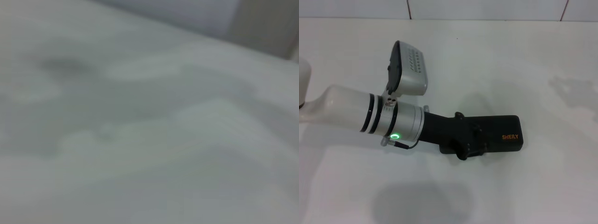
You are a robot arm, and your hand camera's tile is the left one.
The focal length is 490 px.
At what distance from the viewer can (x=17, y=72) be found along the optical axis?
0.46 meters

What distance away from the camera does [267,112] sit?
0.52 m

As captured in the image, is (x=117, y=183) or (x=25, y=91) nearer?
(x=117, y=183)

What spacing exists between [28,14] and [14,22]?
3.7cm

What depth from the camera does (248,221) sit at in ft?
1.14

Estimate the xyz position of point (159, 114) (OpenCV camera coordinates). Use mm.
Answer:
(9, 2, 457)

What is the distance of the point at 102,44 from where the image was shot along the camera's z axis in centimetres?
57.6

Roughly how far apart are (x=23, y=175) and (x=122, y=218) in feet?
0.24

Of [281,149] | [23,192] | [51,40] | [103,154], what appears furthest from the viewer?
[51,40]

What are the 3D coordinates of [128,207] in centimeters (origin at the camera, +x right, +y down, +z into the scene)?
(-1.4, 6.4, 32.6)

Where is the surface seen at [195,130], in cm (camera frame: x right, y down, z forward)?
(4.0, 1.7, 44.6)

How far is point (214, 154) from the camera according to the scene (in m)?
0.42

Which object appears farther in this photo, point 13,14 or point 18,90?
point 13,14

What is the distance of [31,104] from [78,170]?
0.308 feet

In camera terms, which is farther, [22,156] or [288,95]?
[288,95]

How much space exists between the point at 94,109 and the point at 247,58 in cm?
30.2

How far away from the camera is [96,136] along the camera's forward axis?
15.42 inches

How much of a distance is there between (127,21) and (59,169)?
1.259 feet

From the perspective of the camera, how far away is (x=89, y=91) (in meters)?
0.46

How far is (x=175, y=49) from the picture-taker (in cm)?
62.7

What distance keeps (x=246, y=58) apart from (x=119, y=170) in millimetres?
359

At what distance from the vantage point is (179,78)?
548mm

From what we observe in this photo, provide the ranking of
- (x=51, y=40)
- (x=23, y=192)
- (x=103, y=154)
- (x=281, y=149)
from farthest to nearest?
(x=51, y=40) > (x=281, y=149) > (x=103, y=154) > (x=23, y=192)
